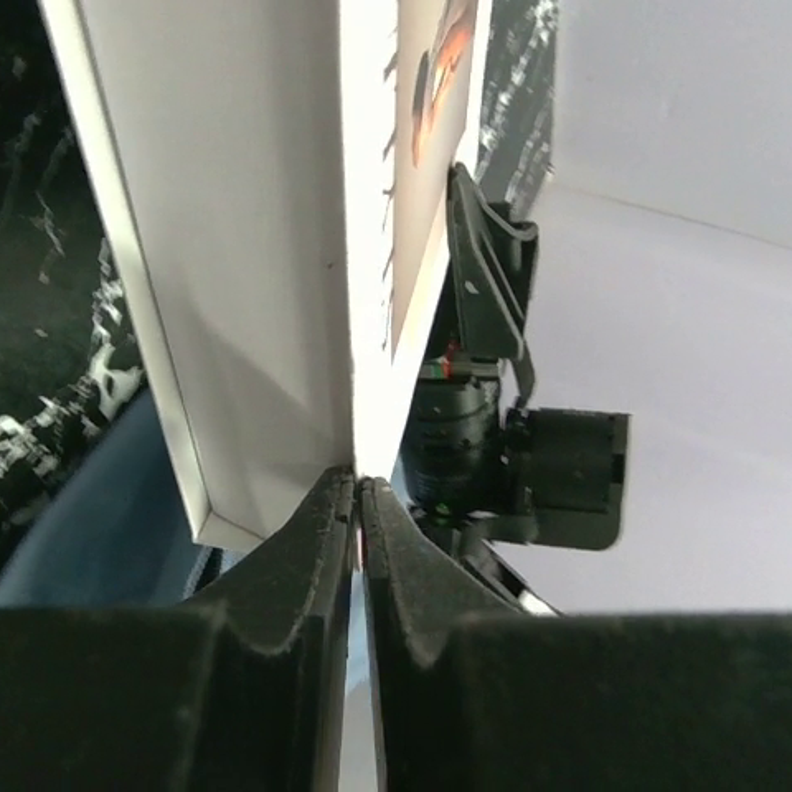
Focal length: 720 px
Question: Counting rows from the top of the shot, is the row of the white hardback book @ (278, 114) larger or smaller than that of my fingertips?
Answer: The row number is smaller for the white hardback book @ (278, 114).

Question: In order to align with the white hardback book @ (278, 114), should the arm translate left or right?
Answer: Left, that's it.

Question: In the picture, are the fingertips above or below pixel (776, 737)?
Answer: In the picture, the fingertips are above pixel (776, 737).

